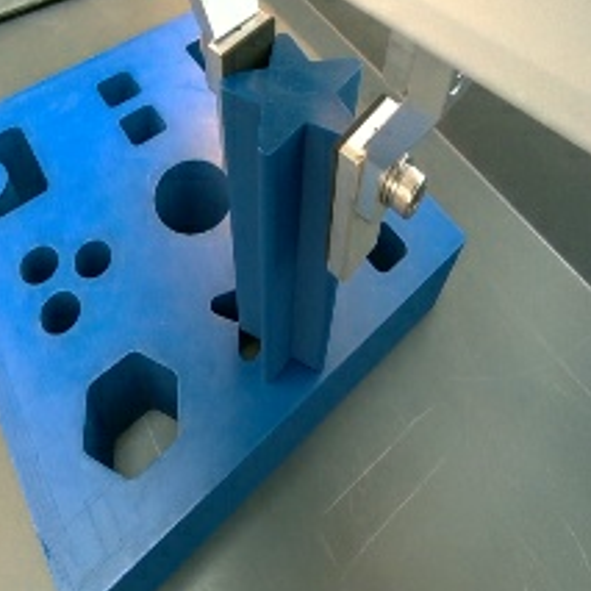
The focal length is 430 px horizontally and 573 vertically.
Quick one: depth of the spot at (59, 6)? Measure in centimetres. Just the number. 39
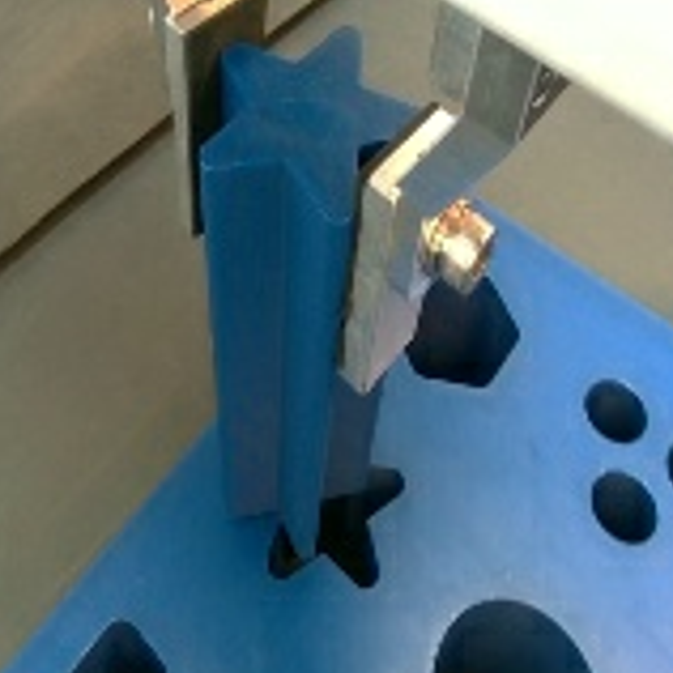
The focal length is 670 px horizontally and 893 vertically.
Quick one: depth of the spot at (325, 649)? Measure in centimetres. Just the number. 18
